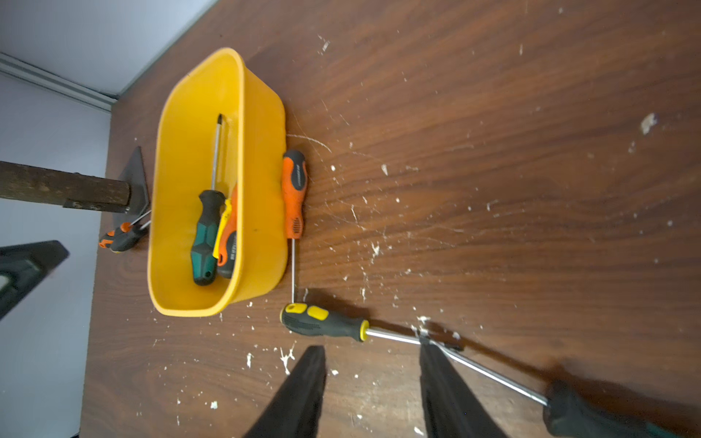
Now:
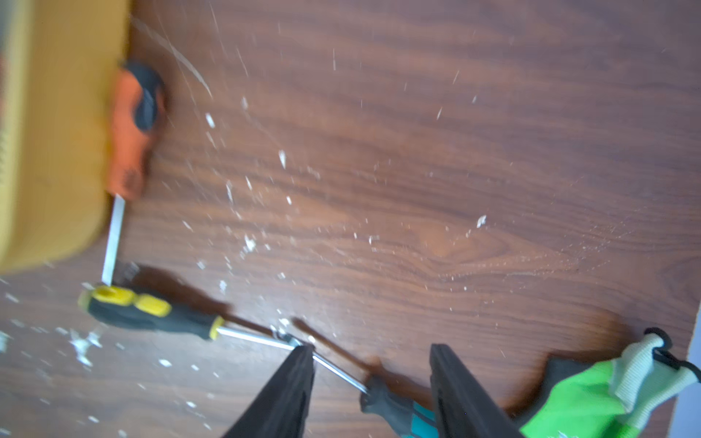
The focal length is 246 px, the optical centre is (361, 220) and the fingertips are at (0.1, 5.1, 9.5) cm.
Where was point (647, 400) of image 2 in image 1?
out of view
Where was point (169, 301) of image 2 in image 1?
[327, 309]
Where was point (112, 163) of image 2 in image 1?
[286, 218]
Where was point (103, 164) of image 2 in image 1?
[283, 220]
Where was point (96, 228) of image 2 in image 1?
[284, 268]
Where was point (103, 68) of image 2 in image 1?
[276, 162]
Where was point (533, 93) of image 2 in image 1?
out of view
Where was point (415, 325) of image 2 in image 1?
[599, 298]
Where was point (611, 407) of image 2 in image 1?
out of view
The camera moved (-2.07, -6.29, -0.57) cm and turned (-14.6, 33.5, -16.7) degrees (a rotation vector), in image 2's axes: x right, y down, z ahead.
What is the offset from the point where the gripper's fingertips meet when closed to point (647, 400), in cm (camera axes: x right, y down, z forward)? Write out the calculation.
In image 1: out of view, so can't triangulate
Depth by eye ≈ 19.3 cm
Right of the camera ≈ 22.6 cm
Down from the camera ≈ 13.3 cm
From the fingertips = (right, down, depth) - fingertips = (22.6, 13.3, 19.3) - (0.1, 5.1, 9.5) = (22.5, 8.2, 9.8) cm
Is that point where the fingertips would close? no
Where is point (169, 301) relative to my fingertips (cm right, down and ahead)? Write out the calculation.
In image 1: (327, 309)
Lens distortion: small
Corrected for the turn = (327, 309) rotated by (14.6, -33.5, 16.7) degrees = (129, 218)
Parallax in y = 218 - 301 = -83 px
Pixels from centre = 218 - 220 = -2 px
Depth = (focal length · move down - pixels from centre · move ahead) / parallax = (246 · (-6.29) - (-2) · (-0.57)) / (-83) = (-1547.34 - 1.14) / (-83) = -1548.48 / (-83) = 18.7 cm
Right of the camera ≈ -14.7 cm
Down from the camera ≈ 5.8 cm
From the fingertips = (right, down, depth) - fingertips = (-14.7, 5.8, 18.7) - (0.1, 5.1, 9.5) = (-14.8, 0.7, 9.2) cm
Is that point where the fingertips would close? no
